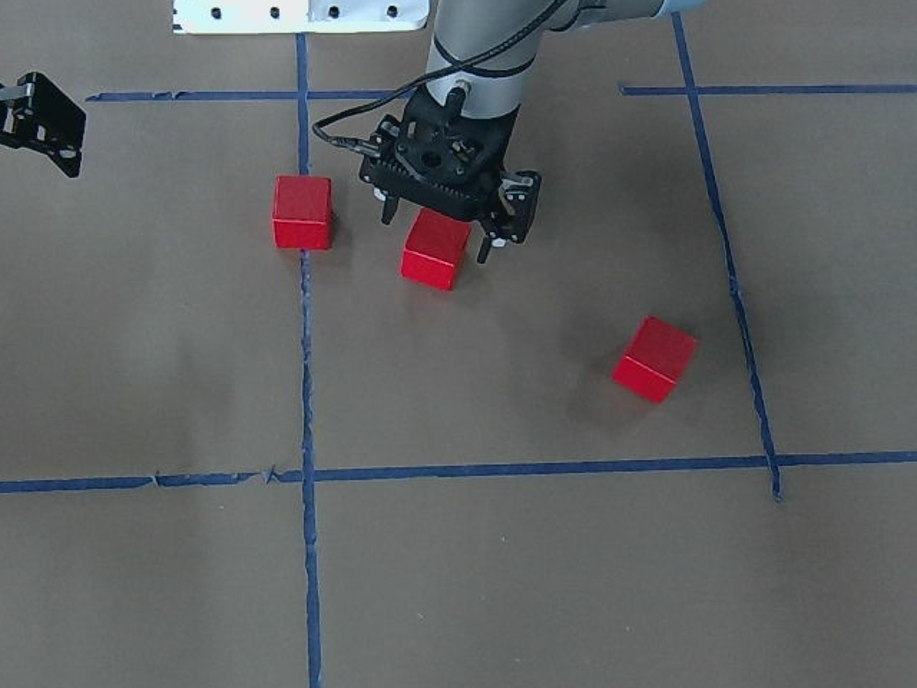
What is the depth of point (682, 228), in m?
0.958
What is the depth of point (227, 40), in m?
1.019
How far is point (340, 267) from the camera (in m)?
0.917
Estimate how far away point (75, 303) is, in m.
0.890
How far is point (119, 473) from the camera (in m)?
0.829
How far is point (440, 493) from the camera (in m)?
0.834
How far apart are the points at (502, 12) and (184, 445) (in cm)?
43.5
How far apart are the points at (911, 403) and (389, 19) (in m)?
0.627
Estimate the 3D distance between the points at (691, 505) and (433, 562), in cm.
22.7
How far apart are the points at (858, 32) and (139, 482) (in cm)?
88.3
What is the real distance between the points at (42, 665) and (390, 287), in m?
0.433
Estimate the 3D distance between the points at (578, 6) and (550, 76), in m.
0.375
